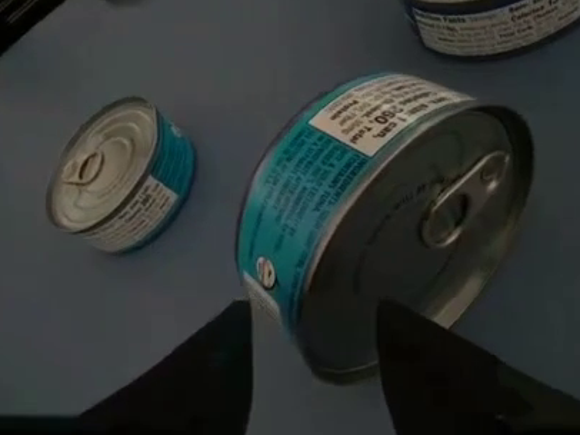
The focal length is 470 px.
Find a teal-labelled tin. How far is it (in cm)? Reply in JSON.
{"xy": [395, 222], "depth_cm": 11.0}
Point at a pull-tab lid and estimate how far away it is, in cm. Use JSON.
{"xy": [409, 286], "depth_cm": 12.8}
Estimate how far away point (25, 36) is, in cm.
49.6
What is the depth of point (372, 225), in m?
0.10
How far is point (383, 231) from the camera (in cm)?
10.9
